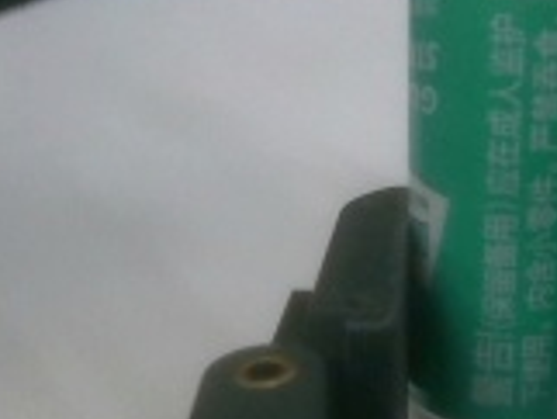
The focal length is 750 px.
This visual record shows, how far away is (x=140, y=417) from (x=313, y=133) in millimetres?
153

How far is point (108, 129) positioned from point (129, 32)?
0.327 ft

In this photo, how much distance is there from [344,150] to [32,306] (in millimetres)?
136

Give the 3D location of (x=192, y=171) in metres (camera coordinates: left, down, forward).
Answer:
(0.035, -0.017, 0.339)

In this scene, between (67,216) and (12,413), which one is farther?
(67,216)

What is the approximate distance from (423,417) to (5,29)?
45.5cm

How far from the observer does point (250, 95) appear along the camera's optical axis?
380 millimetres

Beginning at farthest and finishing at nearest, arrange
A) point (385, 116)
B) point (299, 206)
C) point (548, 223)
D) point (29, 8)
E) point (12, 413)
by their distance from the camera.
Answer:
point (29, 8)
point (385, 116)
point (299, 206)
point (12, 413)
point (548, 223)

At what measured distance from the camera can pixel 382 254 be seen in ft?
0.248

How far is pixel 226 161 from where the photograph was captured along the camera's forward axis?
1.118ft

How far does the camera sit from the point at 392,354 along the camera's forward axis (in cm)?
6.4

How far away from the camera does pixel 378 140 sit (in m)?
0.333

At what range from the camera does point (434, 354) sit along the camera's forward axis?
7.8cm

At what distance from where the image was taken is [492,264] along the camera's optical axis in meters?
0.071

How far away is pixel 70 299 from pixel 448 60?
0.245 metres

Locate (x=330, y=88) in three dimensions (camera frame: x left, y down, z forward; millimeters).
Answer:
(-27, -60, 374)

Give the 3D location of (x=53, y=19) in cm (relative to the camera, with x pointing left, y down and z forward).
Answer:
(13.0, -11.4, 48.4)

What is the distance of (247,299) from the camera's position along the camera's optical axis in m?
0.275

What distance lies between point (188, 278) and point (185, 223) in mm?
32

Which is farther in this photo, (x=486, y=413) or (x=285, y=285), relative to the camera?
(x=285, y=285)

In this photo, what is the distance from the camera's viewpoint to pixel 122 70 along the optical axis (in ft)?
1.379

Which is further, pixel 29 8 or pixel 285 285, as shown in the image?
pixel 29 8

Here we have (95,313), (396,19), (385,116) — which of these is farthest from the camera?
(396,19)
